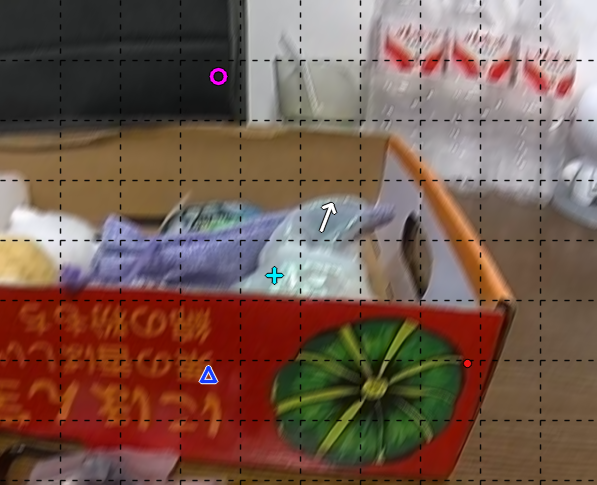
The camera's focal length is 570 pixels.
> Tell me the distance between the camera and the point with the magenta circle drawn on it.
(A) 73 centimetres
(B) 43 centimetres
B
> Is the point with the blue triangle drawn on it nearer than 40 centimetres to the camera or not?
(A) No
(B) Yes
B
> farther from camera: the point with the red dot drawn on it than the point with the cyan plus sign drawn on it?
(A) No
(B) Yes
A
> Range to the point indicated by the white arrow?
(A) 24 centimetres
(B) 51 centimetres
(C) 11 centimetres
A
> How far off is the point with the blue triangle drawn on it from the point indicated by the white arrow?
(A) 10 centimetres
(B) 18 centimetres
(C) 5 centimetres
A
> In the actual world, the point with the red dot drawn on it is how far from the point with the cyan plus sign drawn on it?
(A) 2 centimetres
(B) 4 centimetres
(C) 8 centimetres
C
